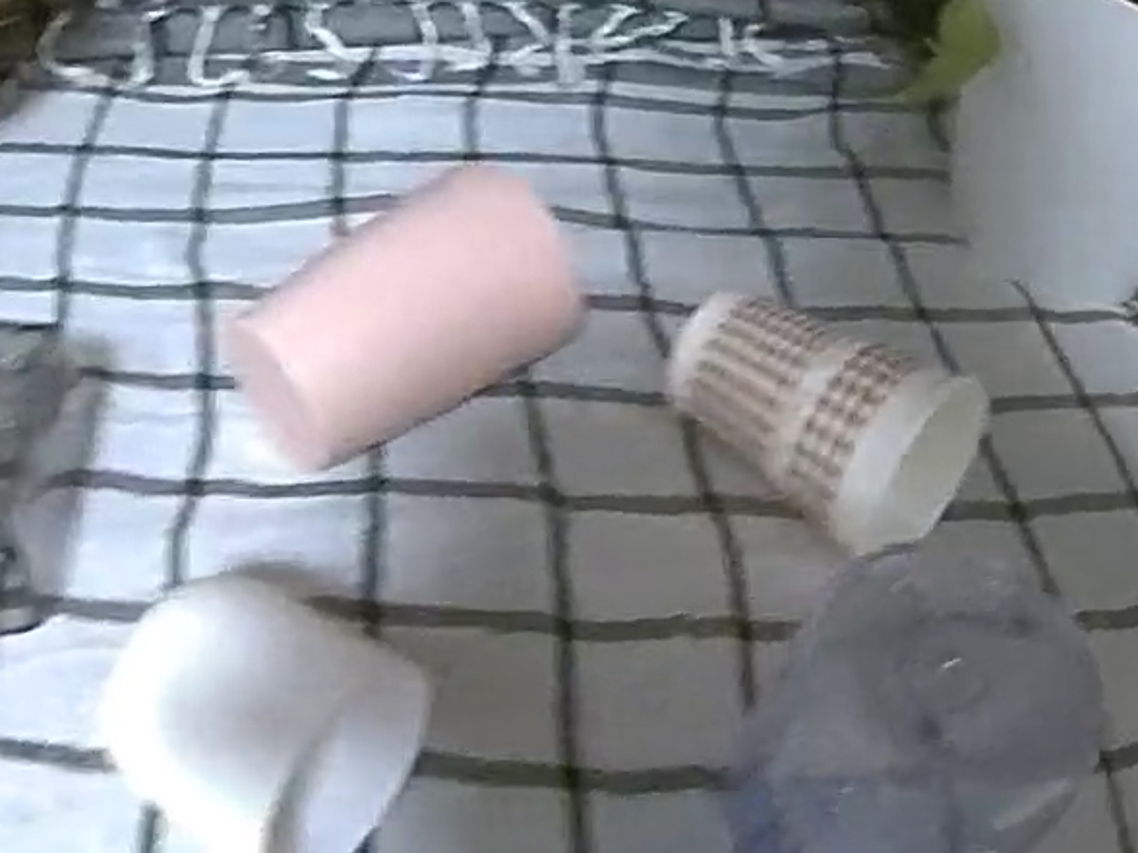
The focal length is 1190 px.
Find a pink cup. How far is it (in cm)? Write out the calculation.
Pixel: (409, 320)
Edges: (356, 230), (457, 407)
Size in pixels = √((457 - 356)² + (407 - 230)²) = 204 px
Actual size ≈ 6.9 cm
Depth = focal length · actual size / size in pixels = 1190 · 6.9 / 204 = 40.2 cm
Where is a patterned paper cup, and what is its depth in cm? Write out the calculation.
Pixel: (829, 412)
Edges: (782, 498), (857, 330)
Size in pixels = √((857 - 782)² + (498 - 330)²) = 184 px
Actual size ≈ 6.0 cm
Depth = focal length · actual size / size in pixels = 1190 · 6.0 / 184 = 38.8 cm
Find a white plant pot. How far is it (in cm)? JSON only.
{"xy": [1096, 124], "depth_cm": 40.9}
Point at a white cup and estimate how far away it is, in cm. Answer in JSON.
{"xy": [268, 722], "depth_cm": 27.3}
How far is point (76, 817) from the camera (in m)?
0.324
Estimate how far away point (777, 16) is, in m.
0.569
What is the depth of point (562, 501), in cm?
40.1
